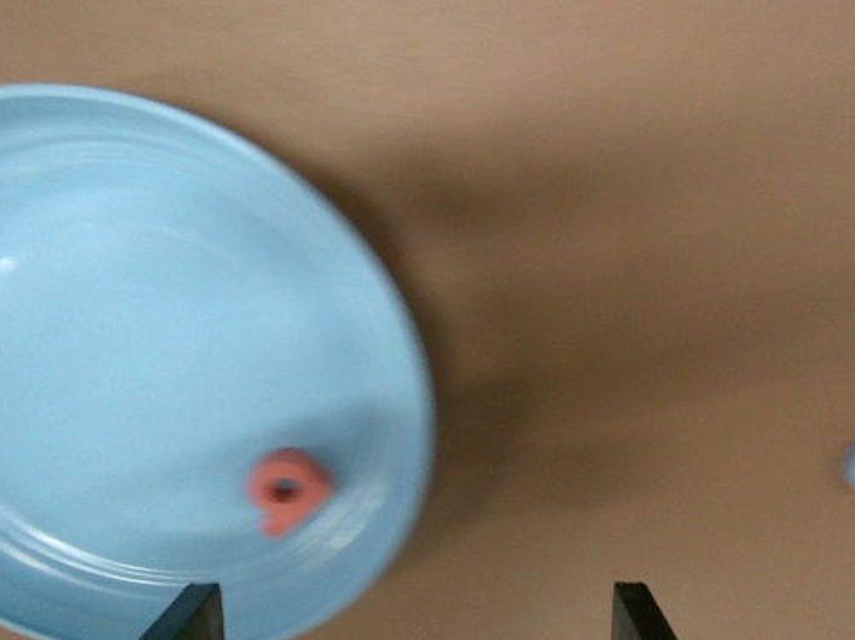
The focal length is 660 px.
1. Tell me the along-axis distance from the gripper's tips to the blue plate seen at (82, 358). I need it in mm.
59
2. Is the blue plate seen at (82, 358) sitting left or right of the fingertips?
left
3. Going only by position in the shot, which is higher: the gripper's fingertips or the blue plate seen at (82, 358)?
the blue plate seen at (82, 358)
